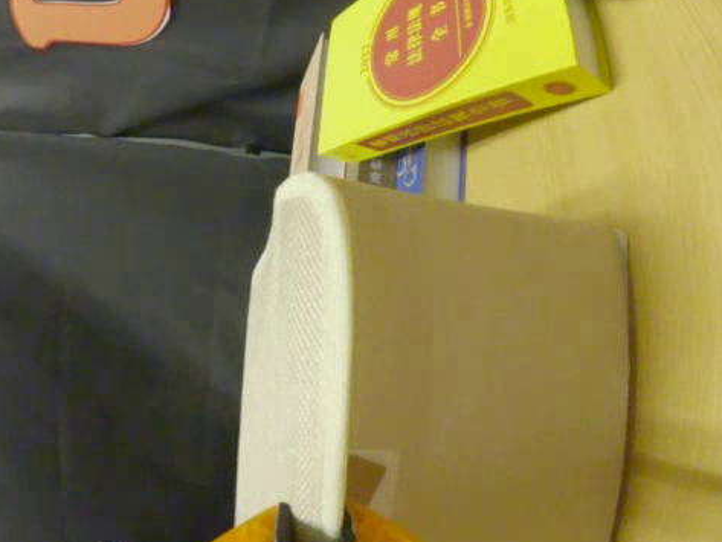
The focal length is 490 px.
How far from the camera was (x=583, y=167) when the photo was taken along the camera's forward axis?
27.7cm

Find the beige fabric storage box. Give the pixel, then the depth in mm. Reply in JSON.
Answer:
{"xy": [472, 391], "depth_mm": 173}

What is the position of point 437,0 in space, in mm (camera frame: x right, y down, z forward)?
(63, -242, 325)

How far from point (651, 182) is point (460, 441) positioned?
18.0 centimetres

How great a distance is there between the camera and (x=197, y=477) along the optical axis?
0.922m

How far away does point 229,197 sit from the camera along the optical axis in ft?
3.171

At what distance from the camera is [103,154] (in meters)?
0.920

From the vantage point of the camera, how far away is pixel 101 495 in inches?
34.56

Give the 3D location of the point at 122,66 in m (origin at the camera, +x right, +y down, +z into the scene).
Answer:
(-0.406, -0.419, 0.716)

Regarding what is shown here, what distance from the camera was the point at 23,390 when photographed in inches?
34.14

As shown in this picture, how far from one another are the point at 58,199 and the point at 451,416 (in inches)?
40.46

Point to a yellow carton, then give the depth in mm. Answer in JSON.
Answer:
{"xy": [457, 40], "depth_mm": 307}

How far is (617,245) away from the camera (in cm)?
22.8

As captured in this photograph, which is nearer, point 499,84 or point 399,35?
point 499,84

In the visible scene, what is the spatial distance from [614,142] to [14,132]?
46.54 inches

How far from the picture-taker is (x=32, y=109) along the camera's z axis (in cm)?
83.2

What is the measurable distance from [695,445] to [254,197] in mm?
923

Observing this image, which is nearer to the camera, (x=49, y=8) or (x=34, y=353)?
(x=49, y=8)

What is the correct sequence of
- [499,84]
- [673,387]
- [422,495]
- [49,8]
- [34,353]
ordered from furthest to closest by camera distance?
[34,353] > [49,8] > [499,84] > [673,387] > [422,495]
